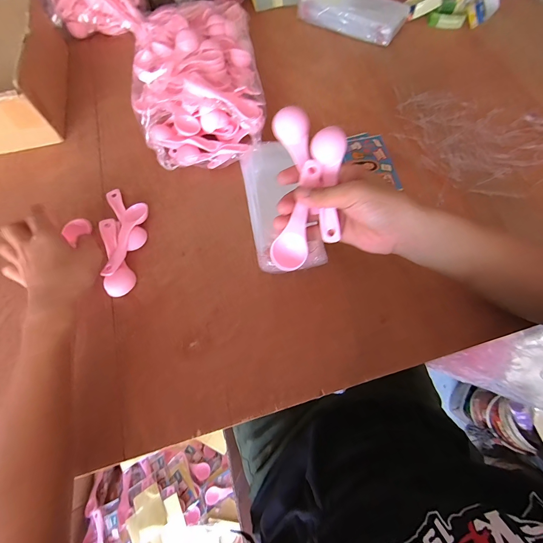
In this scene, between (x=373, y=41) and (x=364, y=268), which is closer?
(x=364, y=268)

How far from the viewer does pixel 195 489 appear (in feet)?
2.592

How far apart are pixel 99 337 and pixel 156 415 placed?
0.390 feet

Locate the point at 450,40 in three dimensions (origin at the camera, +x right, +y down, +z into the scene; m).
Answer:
(0.357, -0.460, 0.568)

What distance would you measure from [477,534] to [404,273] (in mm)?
249

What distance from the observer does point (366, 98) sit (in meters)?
0.504

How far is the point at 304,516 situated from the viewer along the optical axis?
412mm

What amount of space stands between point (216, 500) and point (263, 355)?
704 mm

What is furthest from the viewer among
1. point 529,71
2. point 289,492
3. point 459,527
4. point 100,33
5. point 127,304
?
point 100,33

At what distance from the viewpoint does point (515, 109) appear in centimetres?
48.6

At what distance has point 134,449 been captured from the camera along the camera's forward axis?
31.8 cm

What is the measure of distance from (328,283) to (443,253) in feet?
0.463

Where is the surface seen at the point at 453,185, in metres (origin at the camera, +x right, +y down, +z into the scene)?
(0.268, -0.126, 0.426)

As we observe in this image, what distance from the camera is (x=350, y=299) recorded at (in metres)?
0.378

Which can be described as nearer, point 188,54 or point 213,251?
point 213,251

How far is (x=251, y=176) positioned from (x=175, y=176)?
12.5 cm

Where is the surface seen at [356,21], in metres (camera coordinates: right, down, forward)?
(0.164, -0.481, 0.548)

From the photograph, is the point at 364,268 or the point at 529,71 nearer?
the point at 364,268

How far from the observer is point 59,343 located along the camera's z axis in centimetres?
28.8

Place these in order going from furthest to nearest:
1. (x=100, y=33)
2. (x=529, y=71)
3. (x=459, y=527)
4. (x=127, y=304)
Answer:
(x=100, y=33)
(x=529, y=71)
(x=127, y=304)
(x=459, y=527)

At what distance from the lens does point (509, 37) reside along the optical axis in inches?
21.72

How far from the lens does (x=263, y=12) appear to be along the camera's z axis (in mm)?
623

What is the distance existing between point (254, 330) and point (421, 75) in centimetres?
55.8
